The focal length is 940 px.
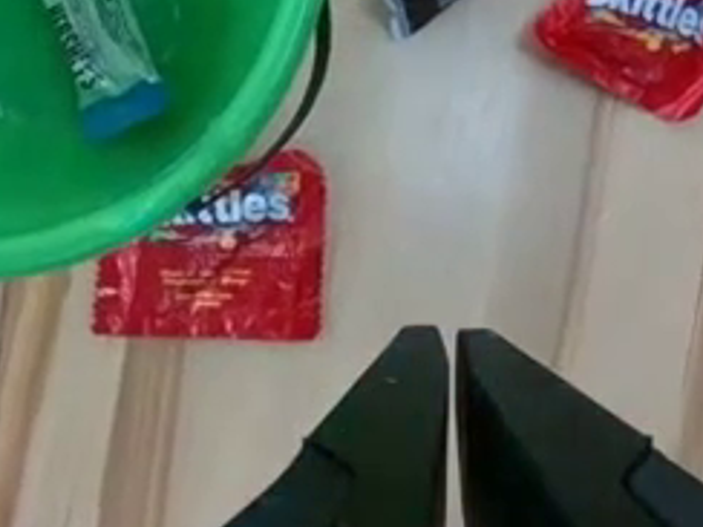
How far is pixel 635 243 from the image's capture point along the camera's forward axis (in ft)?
1.220

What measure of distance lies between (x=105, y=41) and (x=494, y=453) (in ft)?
0.875

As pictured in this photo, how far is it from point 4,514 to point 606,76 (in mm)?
280

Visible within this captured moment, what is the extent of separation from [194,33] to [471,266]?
13.7 centimetres

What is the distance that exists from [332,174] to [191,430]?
0.110 metres

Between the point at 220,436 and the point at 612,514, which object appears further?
the point at 220,436

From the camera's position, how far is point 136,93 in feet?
1.054

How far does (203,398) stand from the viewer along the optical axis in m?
0.356

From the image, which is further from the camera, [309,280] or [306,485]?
[309,280]

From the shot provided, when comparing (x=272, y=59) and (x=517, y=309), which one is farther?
(x=517, y=309)

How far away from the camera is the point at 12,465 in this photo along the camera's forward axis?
34.9 centimetres

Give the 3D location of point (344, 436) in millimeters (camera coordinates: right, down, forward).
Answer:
(-1, 14, 78)

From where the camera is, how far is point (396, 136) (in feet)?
1.172

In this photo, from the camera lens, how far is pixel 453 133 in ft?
1.181

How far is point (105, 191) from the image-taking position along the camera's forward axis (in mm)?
305

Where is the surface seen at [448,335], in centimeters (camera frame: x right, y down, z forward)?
(3.8, 2.8, 36.6)

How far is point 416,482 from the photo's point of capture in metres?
0.070

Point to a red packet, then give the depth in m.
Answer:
(217, 249), 0.343 m
